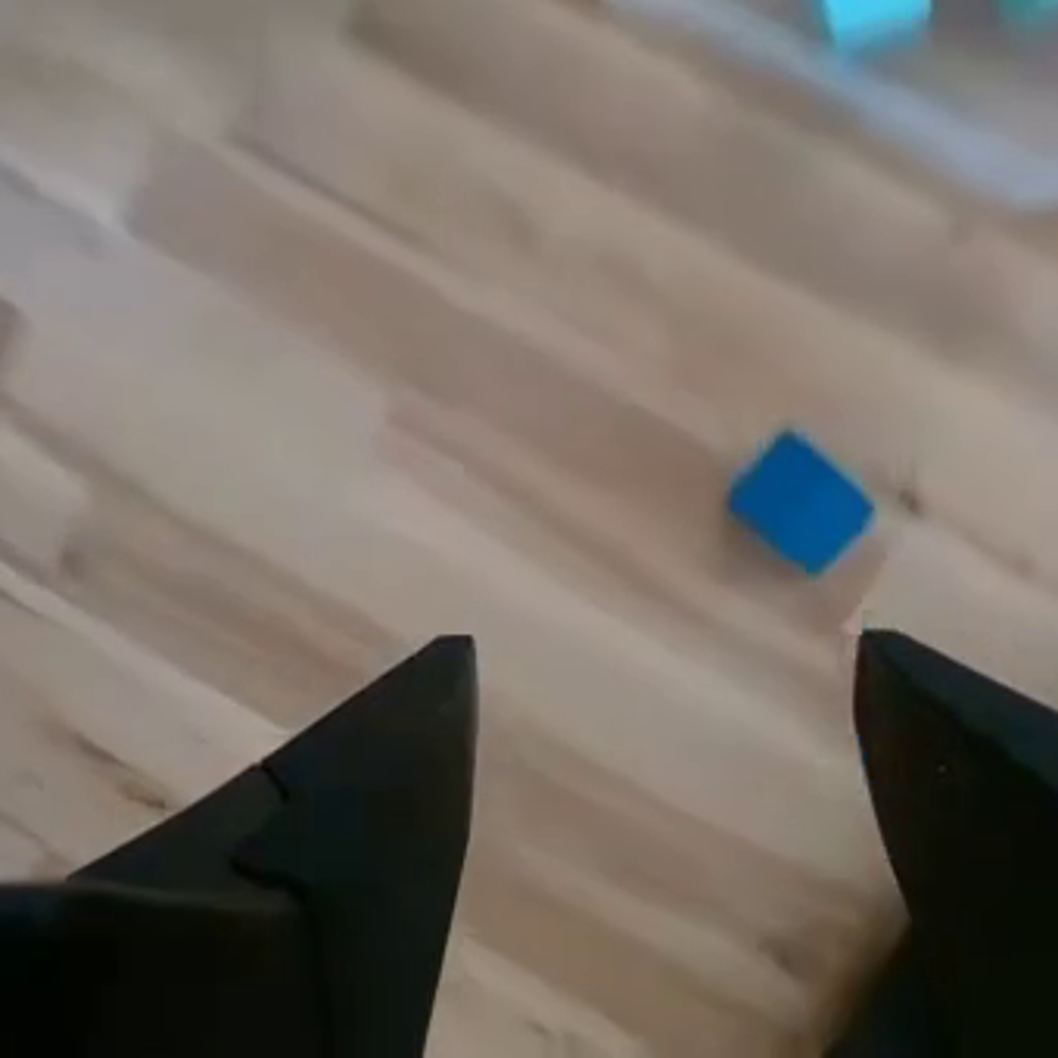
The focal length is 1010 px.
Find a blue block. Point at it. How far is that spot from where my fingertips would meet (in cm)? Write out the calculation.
Where the fingertips would meet: at (679, 672), depth: about 10.9 cm
Blue block: at (801, 502), depth: about 32.1 cm
Ahead = object depth - fingertip depth = 32.1 - 10.9 = 21.2 cm
Right of the fingertips: about 5.9 cm
Down from the fingertips: about -1.8 cm
Straight-line distance = sqrt(ahead^2 + right^2 + down^2) = sqrt(21.2^2 + 5.9^2 + (-1.8)^2) = 22.1 cm
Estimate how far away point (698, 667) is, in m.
0.350
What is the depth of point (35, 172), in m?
0.357
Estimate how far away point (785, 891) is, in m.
0.355
